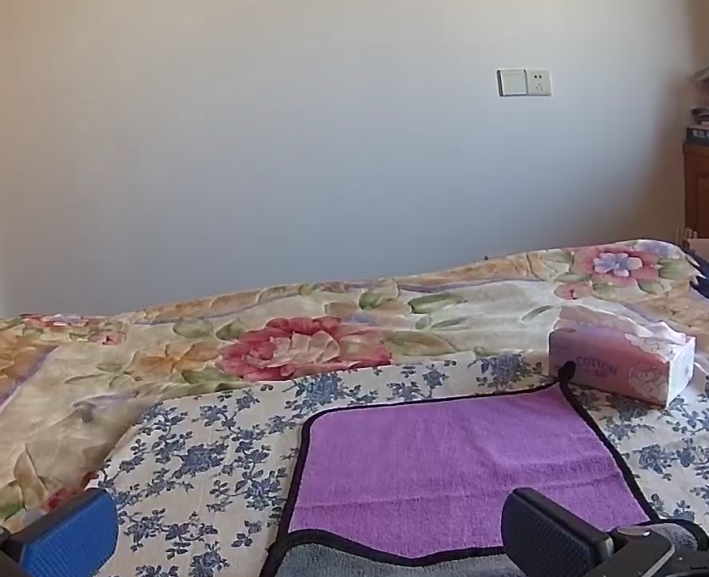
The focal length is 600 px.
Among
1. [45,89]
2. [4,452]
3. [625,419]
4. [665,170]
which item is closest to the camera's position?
[625,419]

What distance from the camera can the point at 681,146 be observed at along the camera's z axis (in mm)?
1873

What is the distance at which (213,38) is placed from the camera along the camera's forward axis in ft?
5.765

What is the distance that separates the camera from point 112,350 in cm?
97.3

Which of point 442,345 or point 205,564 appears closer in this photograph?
point 205,564

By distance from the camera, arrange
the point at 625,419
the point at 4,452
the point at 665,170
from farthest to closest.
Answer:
the point at 665,170, the point at 4,452, the point at 625,419

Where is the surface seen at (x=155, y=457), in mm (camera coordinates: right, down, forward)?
(-209, 176, 588)

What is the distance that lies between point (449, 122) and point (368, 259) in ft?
1.704

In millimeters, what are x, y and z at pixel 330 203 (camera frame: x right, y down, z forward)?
(-75, -272, 1910)

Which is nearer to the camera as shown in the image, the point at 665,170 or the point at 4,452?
the point at 4,452

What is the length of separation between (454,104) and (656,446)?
153.3cm

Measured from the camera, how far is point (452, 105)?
1840mm

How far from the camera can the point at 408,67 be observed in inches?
71.18

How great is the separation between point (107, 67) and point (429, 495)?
5.888 feet

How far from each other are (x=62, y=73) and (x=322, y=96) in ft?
2.886

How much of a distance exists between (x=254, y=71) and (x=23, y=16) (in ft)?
2.810

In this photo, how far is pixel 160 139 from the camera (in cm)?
183.3

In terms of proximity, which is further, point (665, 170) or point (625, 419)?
point (665, 170)

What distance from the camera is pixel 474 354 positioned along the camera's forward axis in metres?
0.792

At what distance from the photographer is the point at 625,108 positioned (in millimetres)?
1844

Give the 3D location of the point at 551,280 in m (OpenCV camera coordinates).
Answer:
(0.377, -0.022, 1.106)

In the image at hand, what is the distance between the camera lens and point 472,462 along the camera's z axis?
0.514 meters

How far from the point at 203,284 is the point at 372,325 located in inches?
43.75
